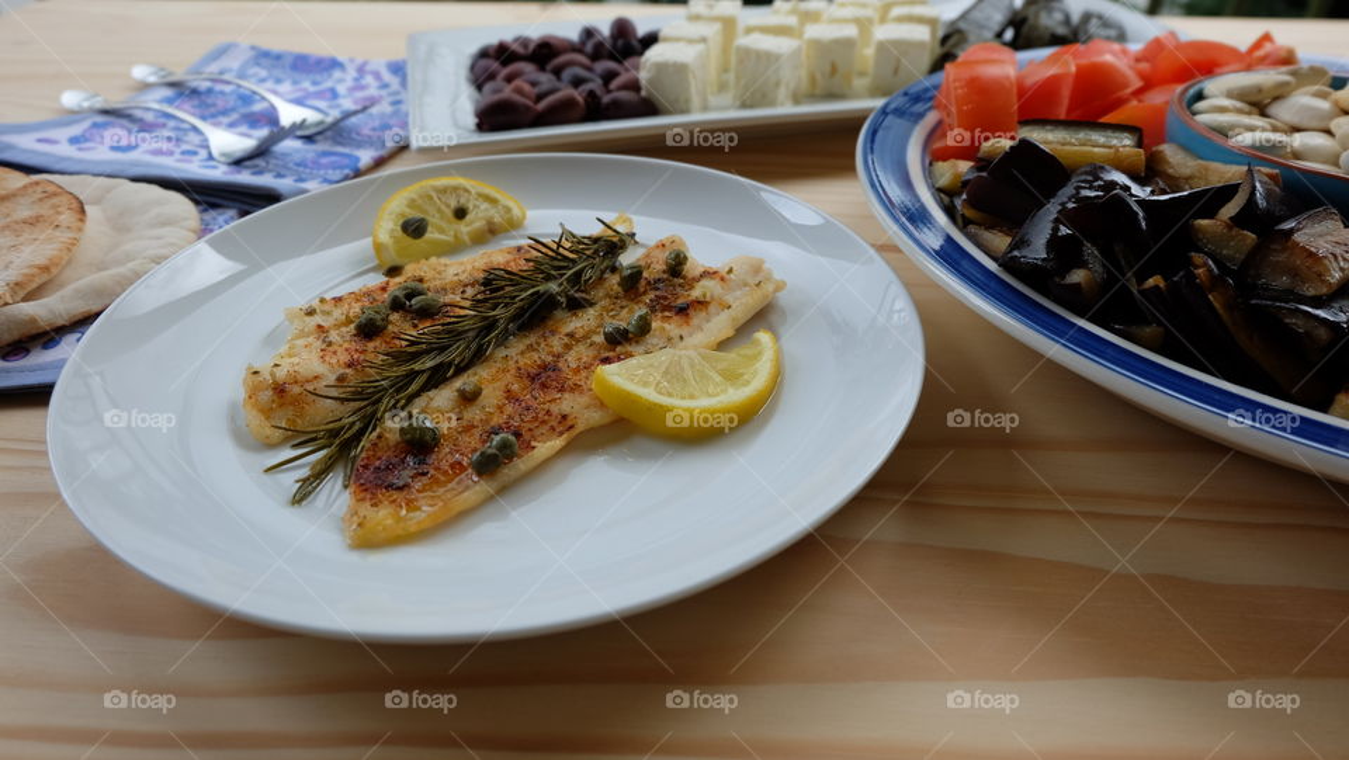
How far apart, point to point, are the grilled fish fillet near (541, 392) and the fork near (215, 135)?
About 279 mm, straight-line.

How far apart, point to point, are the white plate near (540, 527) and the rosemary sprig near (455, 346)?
About 83 mm, straight-line.

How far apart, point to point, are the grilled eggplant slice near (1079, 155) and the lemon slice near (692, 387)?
About 153 mm, straight-line.

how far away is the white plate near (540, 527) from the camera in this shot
The camera is 318 mm from the white plate near (540, 527).

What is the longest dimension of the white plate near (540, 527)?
Probably 249 mm.

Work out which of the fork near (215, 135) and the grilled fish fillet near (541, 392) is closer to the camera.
The grilled fish fillet is closer to the camera.

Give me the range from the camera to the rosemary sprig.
About 373 mm from the camera.

